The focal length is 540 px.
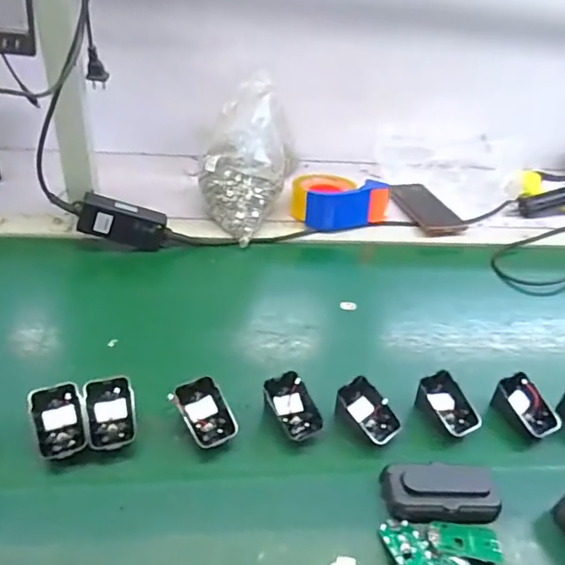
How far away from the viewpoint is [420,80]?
109.4 cm

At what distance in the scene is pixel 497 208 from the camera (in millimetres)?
960

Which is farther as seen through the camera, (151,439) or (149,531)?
(151,439)

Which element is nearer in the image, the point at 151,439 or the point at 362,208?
the point at 151,439

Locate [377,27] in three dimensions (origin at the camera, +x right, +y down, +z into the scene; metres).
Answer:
(0.189, -0.505, 1.061)

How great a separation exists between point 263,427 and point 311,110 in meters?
0.745

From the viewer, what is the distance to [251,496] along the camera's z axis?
0.500 m

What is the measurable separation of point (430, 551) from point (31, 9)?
705 mm

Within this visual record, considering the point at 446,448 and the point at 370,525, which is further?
the point at 446,448

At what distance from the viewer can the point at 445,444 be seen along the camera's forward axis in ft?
1.856

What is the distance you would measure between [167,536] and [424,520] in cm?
22.6

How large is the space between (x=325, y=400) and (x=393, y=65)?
0.777m

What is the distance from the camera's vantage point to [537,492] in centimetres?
51.4

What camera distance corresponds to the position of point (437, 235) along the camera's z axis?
34.56 inches

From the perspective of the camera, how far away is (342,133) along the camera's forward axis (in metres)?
1.131

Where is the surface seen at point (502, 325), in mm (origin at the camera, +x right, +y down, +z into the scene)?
(304, 60, 741)

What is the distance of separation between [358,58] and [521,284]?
56.3 centimetres

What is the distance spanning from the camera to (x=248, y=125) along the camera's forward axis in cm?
72.3

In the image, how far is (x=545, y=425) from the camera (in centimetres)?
58.1

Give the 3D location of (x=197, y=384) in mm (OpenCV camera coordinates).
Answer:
(-86, 103, 541)

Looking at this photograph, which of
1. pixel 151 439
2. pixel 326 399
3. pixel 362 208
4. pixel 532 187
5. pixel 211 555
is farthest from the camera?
pixel 532 187

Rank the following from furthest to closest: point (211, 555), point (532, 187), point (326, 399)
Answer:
1. point (532, 187)
2. point (326, 399)
3. point (211, 555)

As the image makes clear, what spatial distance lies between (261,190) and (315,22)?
17.14 inches
